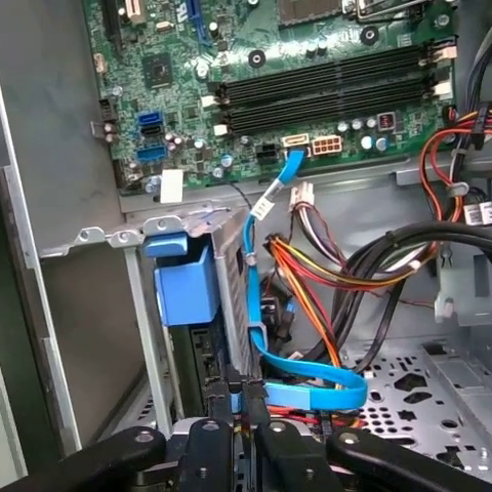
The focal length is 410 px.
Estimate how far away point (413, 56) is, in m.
0.26
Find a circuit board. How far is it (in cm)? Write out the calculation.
Position in the image: (208, 81)
Opposite edges: (101, 96), (453, 96)
Size in the image = 453 - 101 = 352 px
True size ≈ 24.4 cm
Distance from the camera = focal length · true size / size in the image = 410 · 24.4 / 352 = 28.4 cm
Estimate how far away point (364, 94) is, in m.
0.27
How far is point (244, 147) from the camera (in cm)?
29.3
